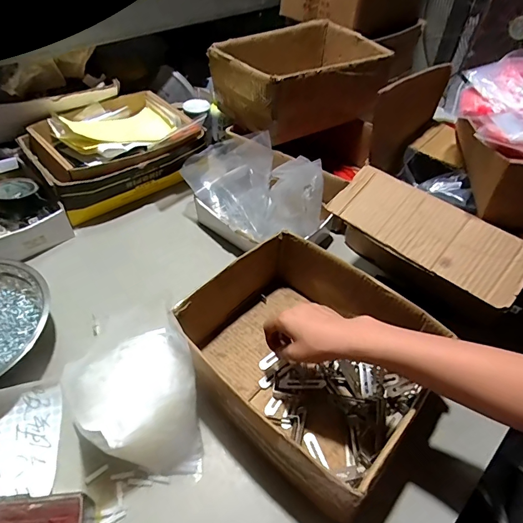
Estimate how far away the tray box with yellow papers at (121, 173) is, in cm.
86.5
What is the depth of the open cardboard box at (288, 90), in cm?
86.0
